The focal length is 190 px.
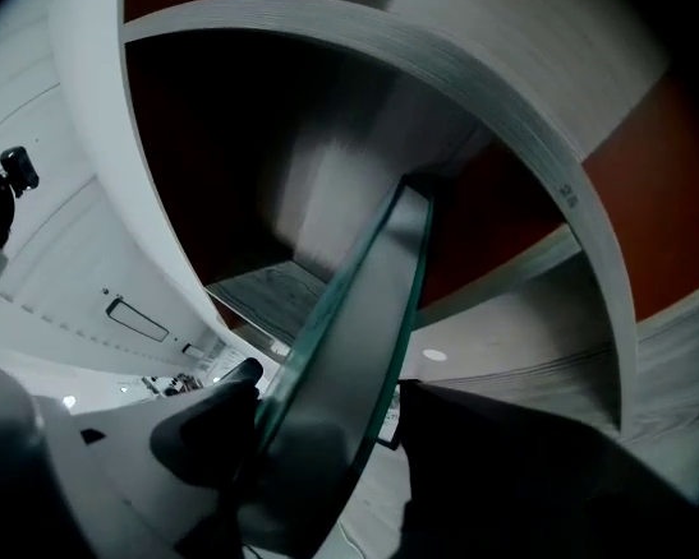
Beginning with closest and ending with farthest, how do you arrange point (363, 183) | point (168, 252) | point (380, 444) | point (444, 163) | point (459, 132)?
1. point (459, 132)
2. point (444, 163)
3. point (363, 183)
4. point (380, 444)
5. point (168, 252)

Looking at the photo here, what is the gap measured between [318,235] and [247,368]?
190mm

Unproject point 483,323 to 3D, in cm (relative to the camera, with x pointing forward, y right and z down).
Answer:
(25.4, 19.8, 6.2)

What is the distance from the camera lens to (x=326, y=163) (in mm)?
184

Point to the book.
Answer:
(350, 351)

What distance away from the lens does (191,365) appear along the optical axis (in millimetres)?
3436

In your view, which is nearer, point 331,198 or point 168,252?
point 331,198

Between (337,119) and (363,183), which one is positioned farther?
(363,183)

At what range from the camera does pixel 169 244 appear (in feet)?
2.01

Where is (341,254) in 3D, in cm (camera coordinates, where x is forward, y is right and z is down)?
(27.4, -1.1, -3.6)

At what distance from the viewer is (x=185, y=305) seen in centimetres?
245.3

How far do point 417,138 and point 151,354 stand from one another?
12.617 ft

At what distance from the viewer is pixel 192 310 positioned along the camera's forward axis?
268.4cm

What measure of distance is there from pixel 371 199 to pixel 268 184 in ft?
0.46

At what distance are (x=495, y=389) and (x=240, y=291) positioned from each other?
0.51m

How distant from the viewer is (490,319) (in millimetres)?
244

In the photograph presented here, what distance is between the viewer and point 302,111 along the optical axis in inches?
5.88

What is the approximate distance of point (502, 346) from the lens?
26.6 centimetres
